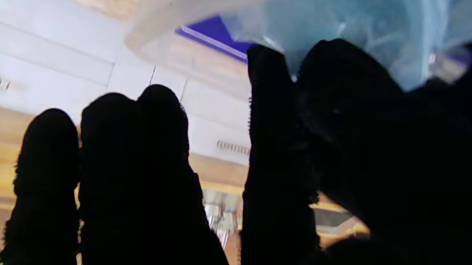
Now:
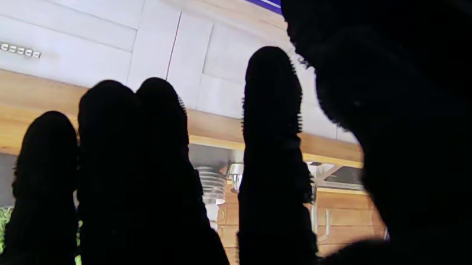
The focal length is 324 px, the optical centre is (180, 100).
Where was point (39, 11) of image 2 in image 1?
[12, 40]
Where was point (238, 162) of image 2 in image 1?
[209, 201]
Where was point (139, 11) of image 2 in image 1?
[118, 46]
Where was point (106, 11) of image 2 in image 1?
[84, 44]
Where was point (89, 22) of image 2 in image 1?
[64, 54]
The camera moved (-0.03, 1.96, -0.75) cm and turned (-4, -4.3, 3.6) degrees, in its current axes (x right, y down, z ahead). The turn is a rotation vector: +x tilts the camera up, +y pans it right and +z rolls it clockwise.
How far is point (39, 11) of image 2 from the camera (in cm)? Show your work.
Same point in image 1: (12, 40)
Lens distortion: small
Without the rotation = (12, 40) rotated by (4, 4.3, -3.6) degrees = (36, 29)
Disparity in y = 29 − 11 = 18 px
Pixels from centre = 29 − 100 = -71 px
Depth = (focal length × move down − pixels from centre × move ahead) ÷ disparity = (324 × 1.96 − (-71) × (-0.75)) ÷ 18 = (635.04 − 53.25) ÷ 18 = 581.79 ÷ 18 = 32.3 cm
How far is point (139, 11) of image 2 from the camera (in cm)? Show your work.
Same point in image 1: (118, 46)
Lens distortion: small
Without the rotation = (118, 46) rotated by (4, 4.3, -3.6) degrees = (138, 27)
Disparity in y = 27 − 11 = 16 px
Pixels from centre = 27 − 100 = -73 px
Depth = (focal length × move down − pixels from centre × move ahead) ÷ disparity = (324 × 1.96 − (-73) × (-0.75)) ÷ 16 = (635.04 − 54.75) ÷ 16 = 580.29 ÷ 16 = 36.3 cm
